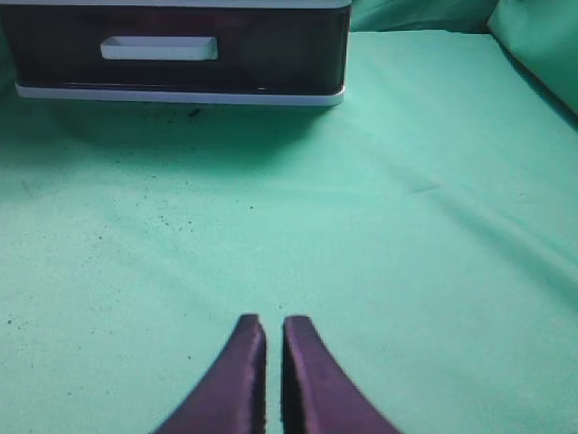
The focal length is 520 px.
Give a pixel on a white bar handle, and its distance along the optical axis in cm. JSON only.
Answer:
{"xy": [157, 49], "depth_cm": 43.1}

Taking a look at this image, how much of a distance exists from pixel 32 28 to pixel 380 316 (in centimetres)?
40.0

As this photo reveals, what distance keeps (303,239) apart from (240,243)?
0.039 metres

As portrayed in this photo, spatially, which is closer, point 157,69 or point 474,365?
point 474,365

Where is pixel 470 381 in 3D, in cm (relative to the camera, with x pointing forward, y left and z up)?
(24.6, -8.3, -7.5)

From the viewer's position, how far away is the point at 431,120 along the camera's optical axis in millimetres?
452

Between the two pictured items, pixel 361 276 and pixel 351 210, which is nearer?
pixel 361 276

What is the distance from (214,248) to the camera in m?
0.321

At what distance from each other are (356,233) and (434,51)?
346 mm

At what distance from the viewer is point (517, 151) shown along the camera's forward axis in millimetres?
410

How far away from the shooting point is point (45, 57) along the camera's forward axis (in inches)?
18.77

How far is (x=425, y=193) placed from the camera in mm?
365

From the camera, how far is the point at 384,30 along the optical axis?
69.4 centimetres

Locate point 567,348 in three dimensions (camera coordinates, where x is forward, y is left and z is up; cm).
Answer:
(26.0, -13.4, -6.3)

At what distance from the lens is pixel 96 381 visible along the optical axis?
248 mm

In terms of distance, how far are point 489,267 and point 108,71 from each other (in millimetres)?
368

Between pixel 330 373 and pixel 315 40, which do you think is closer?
pixel 330 373

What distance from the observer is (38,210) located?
1.168ft
